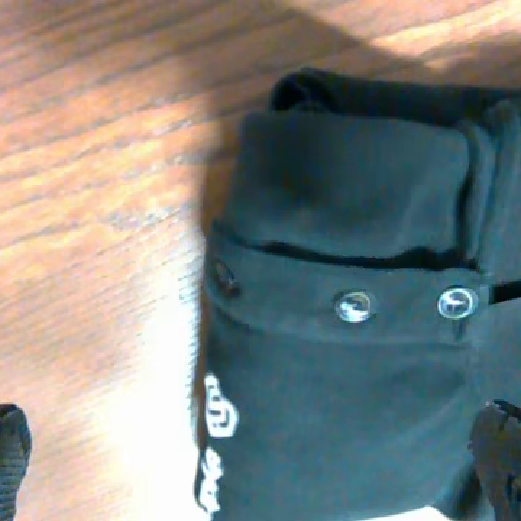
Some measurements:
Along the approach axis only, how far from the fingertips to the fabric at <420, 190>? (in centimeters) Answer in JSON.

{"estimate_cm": 7.9}

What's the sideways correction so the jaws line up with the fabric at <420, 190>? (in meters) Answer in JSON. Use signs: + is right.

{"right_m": 0.056}

